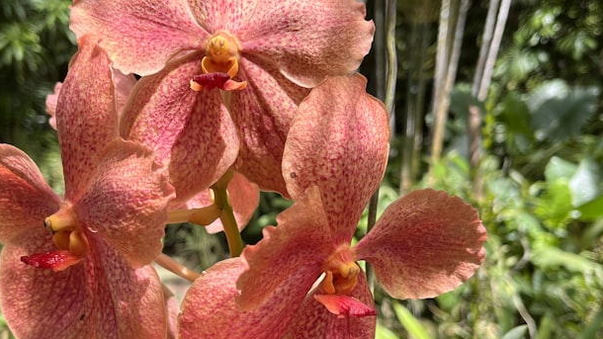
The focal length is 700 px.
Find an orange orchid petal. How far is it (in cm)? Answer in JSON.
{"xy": [424, 244], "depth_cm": 19.9}
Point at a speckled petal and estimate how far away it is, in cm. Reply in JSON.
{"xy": [339, 149], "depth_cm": 18.7}
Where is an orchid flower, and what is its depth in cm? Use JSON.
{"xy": [78, 232], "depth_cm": 19.8}
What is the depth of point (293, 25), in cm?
20.8
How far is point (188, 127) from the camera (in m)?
0.20
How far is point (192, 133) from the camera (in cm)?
20.4
